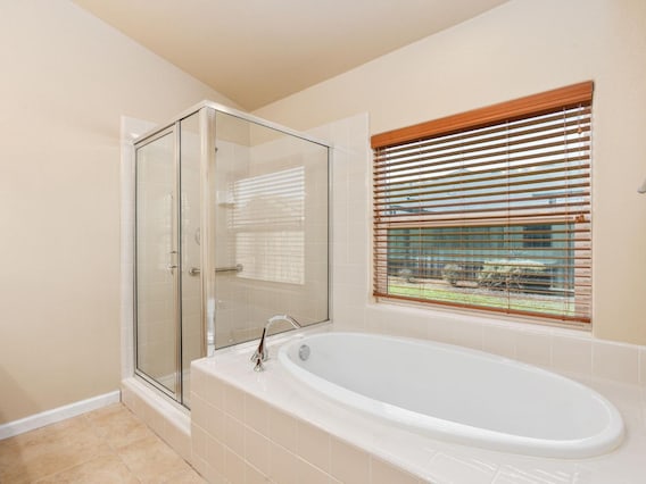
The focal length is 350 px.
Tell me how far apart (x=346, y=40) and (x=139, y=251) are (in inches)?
80.7

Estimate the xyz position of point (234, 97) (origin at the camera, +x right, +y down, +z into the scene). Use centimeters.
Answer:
(-80, -131, 315)

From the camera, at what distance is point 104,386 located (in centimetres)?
245

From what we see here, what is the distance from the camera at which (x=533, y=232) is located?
6.11 feet

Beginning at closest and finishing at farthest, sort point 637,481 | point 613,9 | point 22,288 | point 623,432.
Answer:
point 637,481 → point 623,432 → point 613,9 → point 22,288

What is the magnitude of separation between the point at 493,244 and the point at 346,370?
1.14m

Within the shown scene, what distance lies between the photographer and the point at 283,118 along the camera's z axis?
10.0 ft

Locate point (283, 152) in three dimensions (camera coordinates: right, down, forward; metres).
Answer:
(-0.28, -0.62, 2.44)

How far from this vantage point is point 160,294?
7.60ft

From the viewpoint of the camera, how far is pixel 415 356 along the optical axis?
2011 millimetres

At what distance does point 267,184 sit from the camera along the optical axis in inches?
93.6

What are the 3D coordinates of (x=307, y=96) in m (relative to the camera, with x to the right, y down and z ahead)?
(-0.13, -1.19, 2.86)

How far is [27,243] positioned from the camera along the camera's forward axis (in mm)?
2118

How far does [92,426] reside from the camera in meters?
2.19

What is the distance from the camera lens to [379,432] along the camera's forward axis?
1.16 meters

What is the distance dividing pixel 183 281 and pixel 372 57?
1.93 m

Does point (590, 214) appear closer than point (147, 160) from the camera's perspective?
Yes

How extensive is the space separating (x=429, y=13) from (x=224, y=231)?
168 centimetres

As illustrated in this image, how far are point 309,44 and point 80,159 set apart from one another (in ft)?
5.71

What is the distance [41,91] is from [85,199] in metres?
0.71

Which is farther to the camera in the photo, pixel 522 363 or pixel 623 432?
pixel 522 363

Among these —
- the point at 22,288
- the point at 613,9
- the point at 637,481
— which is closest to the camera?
the point at 637,481

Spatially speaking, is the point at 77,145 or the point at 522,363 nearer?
the point at 522,363
